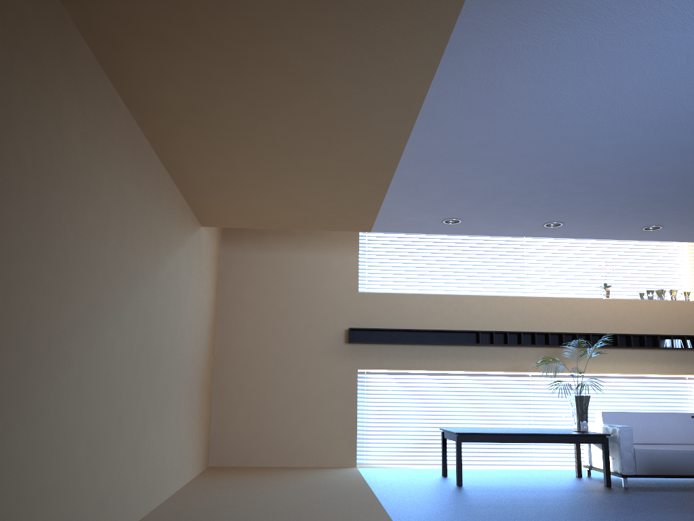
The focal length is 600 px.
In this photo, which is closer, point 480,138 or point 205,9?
point 205,9

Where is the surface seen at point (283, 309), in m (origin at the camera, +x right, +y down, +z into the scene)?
(-0.94, 0.49, 8.95)

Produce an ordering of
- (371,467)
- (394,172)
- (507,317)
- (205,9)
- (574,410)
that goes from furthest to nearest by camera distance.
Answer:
(507,317), (371,467), (574,410), (394,172), (205,9)

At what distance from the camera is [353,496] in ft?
20.2

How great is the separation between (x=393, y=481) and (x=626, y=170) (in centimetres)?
436

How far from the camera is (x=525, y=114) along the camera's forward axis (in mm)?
4304

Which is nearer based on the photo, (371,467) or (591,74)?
(591,74)

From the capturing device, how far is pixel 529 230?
7.34m

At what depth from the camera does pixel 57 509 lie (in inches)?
129

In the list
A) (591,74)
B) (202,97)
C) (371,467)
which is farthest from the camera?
(371,467)

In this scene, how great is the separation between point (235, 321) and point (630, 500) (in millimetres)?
5545

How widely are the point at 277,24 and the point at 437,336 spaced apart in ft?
21.0

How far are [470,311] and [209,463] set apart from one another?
442 centimetres

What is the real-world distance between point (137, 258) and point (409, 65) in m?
2.53

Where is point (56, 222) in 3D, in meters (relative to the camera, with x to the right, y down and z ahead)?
(-1.53, -0.28, 3.16)

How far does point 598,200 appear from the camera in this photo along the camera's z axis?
20.3 feet

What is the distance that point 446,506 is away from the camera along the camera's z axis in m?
5.72

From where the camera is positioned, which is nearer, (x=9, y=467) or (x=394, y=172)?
(x=9, y=467)

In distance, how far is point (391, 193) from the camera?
606 centimetres

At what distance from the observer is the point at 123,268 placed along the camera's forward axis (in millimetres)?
4331

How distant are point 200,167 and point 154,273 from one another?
1.04 m

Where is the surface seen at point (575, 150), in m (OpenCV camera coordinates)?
(1.87, -1.03, 4.92)

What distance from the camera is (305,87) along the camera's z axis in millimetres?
3968
